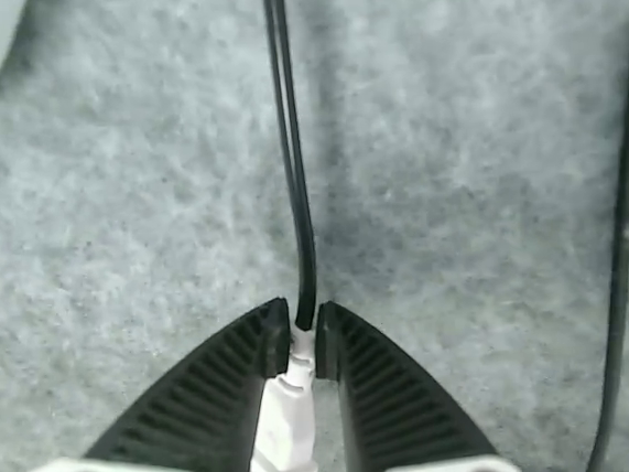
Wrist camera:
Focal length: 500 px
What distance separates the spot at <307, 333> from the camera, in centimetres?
Around 13 centimetres

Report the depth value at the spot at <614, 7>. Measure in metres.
Around 0.10 metres

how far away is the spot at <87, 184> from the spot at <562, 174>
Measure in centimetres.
Around 11 centimetres

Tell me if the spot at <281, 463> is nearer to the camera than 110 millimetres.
No

